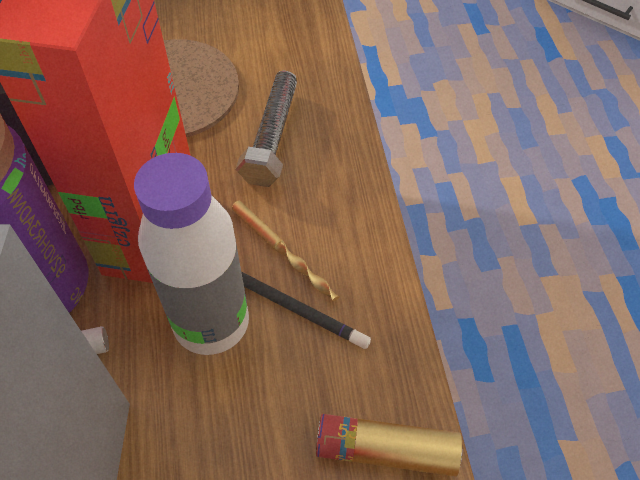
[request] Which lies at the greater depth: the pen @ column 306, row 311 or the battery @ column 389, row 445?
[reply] the pen
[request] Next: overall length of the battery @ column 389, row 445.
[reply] 3 in
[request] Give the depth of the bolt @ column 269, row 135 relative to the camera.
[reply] 17 in
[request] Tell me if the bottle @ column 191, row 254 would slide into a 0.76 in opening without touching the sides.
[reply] no
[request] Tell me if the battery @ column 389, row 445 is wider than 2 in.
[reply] no
